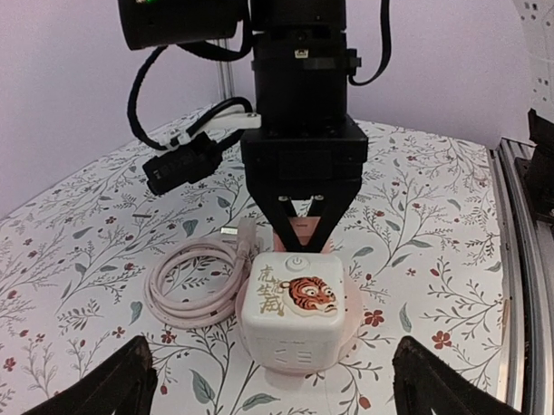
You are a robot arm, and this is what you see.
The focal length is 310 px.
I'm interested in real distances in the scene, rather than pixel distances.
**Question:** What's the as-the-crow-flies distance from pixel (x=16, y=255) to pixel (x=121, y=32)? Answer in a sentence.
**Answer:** A string stretched from pixel (x=16, y=255) to pixel (x=121, y=32) would measure 47 cm.

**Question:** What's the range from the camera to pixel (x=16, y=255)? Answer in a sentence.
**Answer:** In this image, the depth of pixel (x=16, y=255) is roughly 32 cm.

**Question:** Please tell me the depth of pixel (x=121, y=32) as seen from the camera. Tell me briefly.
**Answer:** Pixel (x=121, y=32) lies at roughly 51 cm from the camera.

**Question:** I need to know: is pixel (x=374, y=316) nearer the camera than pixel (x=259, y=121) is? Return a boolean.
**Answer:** false

